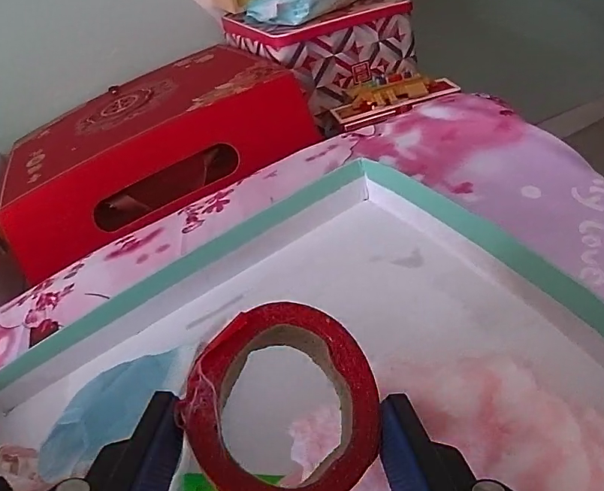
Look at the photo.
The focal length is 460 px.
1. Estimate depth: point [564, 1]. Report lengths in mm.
896 mm
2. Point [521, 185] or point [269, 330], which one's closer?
point [269, 330]
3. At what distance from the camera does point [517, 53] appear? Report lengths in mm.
911 mm
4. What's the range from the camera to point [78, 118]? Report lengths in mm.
530 mm
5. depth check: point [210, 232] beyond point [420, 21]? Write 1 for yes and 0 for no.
0
